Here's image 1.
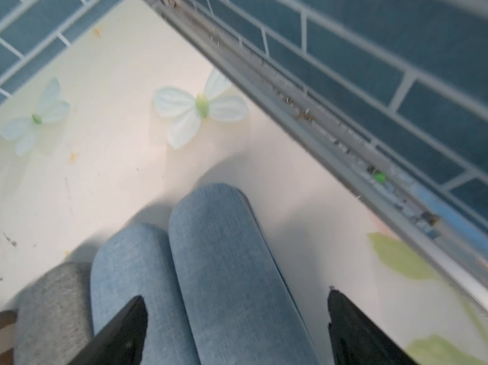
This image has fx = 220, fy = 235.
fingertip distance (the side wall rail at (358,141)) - 20.5 cm
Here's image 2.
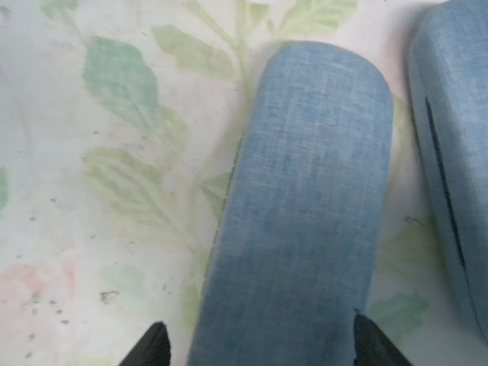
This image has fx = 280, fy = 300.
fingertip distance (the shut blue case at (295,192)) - 4.6 cm
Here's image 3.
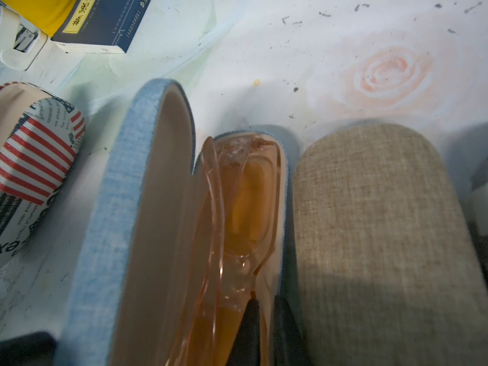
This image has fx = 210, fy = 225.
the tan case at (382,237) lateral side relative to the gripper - Right
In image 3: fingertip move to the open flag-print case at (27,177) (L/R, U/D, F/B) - Left: 18.1 cm, up: 2.4 cm and forward: 7.9 cm
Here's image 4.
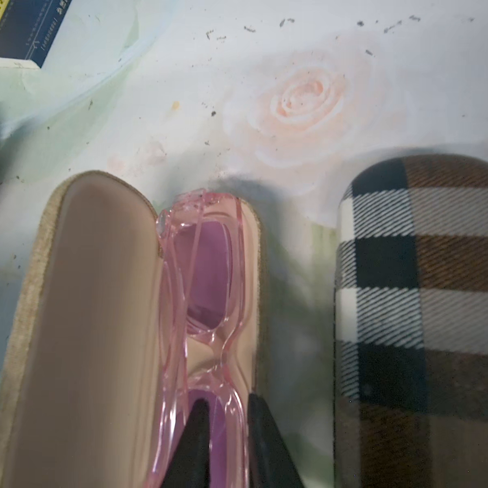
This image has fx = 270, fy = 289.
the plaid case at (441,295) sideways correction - Right: 6.7 cm
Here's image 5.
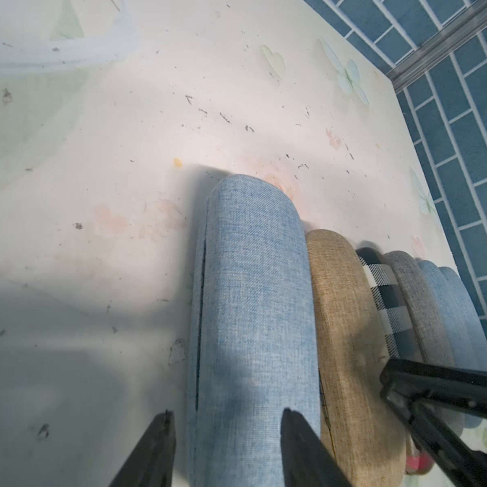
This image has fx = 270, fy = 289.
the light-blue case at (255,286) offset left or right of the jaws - Right: 1.3 cm
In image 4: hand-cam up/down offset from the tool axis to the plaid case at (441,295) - Up: 3.8 cm
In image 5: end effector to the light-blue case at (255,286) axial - 4.6 cm
